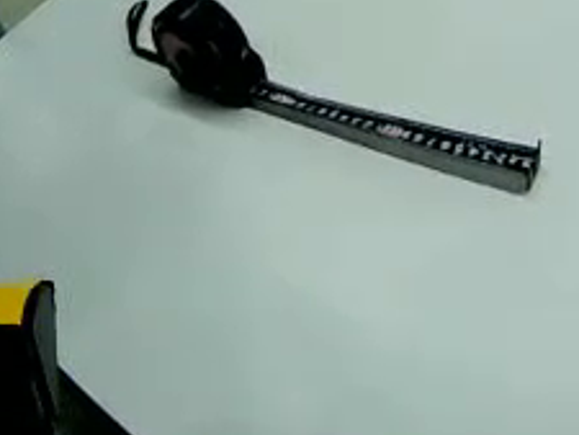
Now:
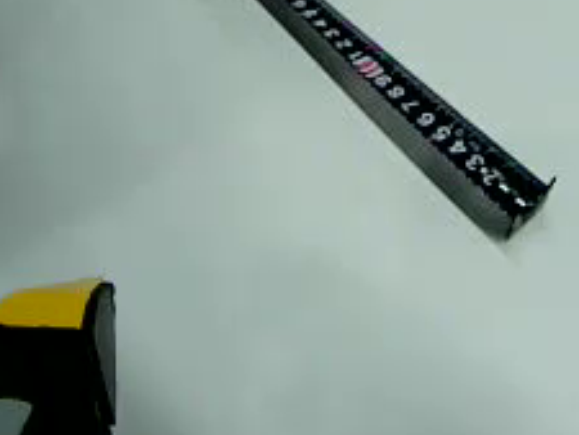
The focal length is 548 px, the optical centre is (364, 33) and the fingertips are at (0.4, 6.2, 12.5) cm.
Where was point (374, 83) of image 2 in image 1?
[401, 139]
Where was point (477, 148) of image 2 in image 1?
[484, 147]
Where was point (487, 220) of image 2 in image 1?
[509, 186]
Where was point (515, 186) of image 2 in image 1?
[520, 157]
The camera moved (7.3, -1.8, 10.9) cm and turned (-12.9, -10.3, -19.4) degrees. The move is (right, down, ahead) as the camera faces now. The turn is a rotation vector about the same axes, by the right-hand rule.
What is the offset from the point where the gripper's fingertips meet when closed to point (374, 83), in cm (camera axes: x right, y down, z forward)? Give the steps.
Match in image 1: (401, 139)
Lens distortion: small
With the camera's turn undone = (401, 139) rotated by (12.9, 10.3, 19.4) degrees = (482, 40)
Parallax in x = 482 - 374 = 108 px
Pixels from centre = 482 - 364 = 118 px
Depth = (focal length * move right - pixels from centre * move ahead) / parallax = (548 * 7.3 - 118 * 10.9) / 108 = (4000.4 - 1286.2) / 108 = 2714.2 / 108 = 25.1 cm
Right of the camera = (x - centre x) * depth / focal length = (374 - 364) * 25.1 / 548 = 0.5 cm
Down from the camera = (y - centre y) * depth / focal length = (83 - 33) * 25.1 / 548 = 2.3 cm
From the fingertips = (right, down, depth) - fingertips = (0.5, 2.3, 25.1) - (0.4, 6.2, 12.5) = (0.1, -3.9, 12.6) cm
Would closing now pinch that exact spot? no
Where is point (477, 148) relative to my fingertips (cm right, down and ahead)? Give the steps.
Match in image 1: (484, 147)
Lens distortion: small
With the camera's turn undone = (484, 147) rotated by (12.9, 10.3, 19.4) degrees = (560, 77)
Parallax in x = 560 - 477 = 83 px
Pixels from centre = 560 - 364 = 196 px
Depth = (focal length * move right - pixels from centre * move ahead) / parallax = (548 * 7.3 - 196 * 10.9) / 83 = (4000.4 - 2136.4) / 83 = 1864 / 83 = 22.5 cm
Right of the camera ≈ 4.8 cm
Down from the camera ≈ 4.8 cm
From the fingertips = (right, down, depth) - fingertips = (4.8, 4.8, 22.5) - (0.4, 6.2, 12.5) = (4.4, -1.4, 10.0) cm
Would closing now pinch that exact spot? no
